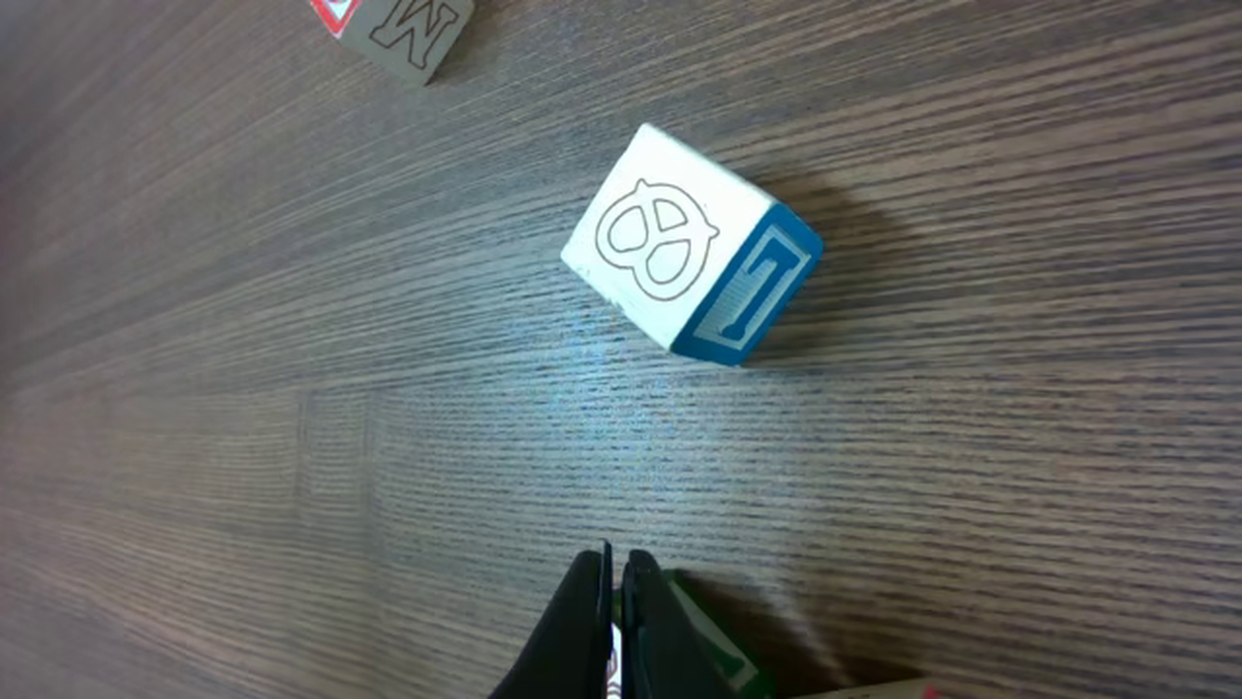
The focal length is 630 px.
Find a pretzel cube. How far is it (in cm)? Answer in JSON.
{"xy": [680, 241], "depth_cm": 10.3}
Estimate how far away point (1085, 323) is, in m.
0.098
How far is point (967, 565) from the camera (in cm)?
10.3
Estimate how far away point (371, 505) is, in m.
0.185
